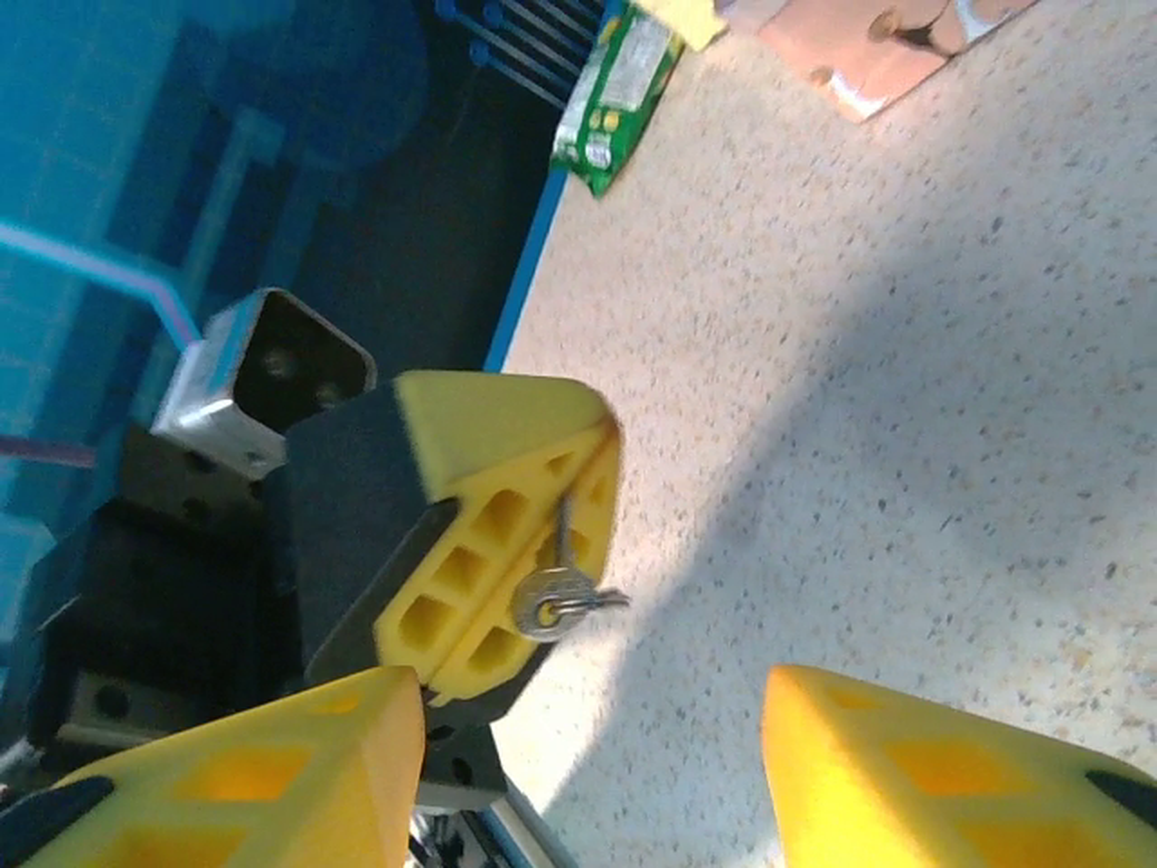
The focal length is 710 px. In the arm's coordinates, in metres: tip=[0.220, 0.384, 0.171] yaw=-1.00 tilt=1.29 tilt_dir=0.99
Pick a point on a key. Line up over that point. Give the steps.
Key: at (561, 594)
Spot straight below the gripper: (1129, 804)
Error right in the picture ~ -0.030 m
Error up in the picture ~ 0.030 m
Picture right, in the arm's axes = (cos(yaw), sin(yaw)) = (cos(-1.00), sin(-1.00)) = (0.540, -0.841)
Picture up, in the arm's axes = (-sin(yaw), cos(yaw)) = (0.841, 0.540)
Move = error right * picture right + error up * picture up = -0.030 * (0.540, -0.841) + 0.030 * (0.841, 0.540) = (0.009, 0.041) m
Goal = tip + move = (0.220, 0.384) + (0.009, 0.041) = (0.229, 0.425) m
Distance to move = sqrt(0.009**2 + 0.041**2) = 0.042 m
Lined up before moving (within 0.02 m)? 0.042 >= 0.02, so no
